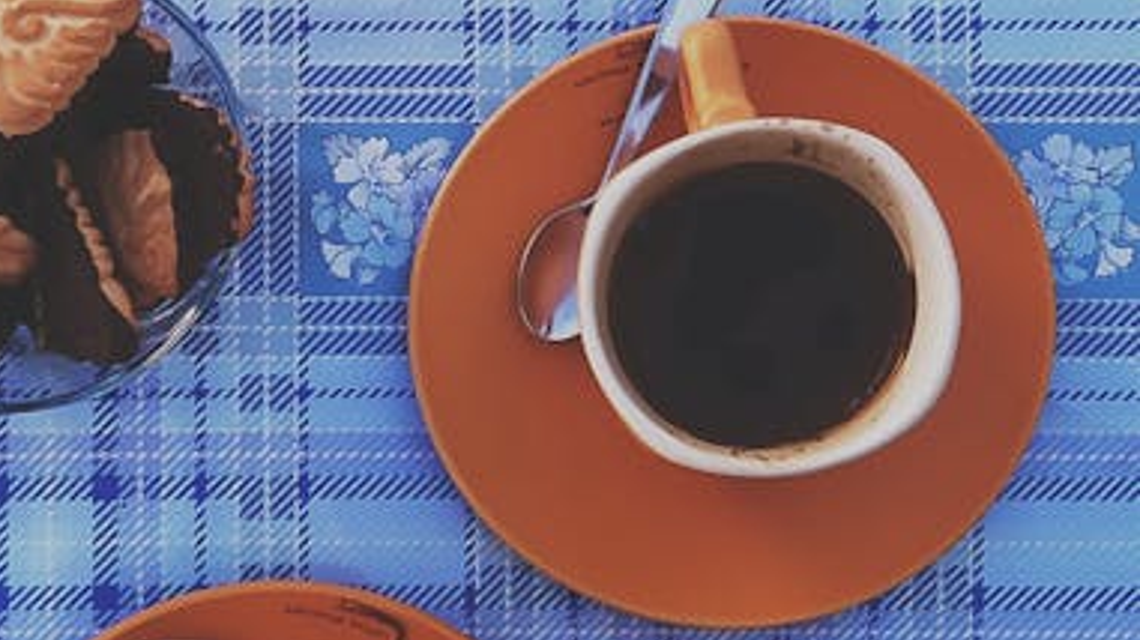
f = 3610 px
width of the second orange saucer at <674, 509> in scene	143 millimeters
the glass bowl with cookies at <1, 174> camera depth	759 millimeters
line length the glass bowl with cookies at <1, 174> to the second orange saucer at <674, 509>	173 millimeters
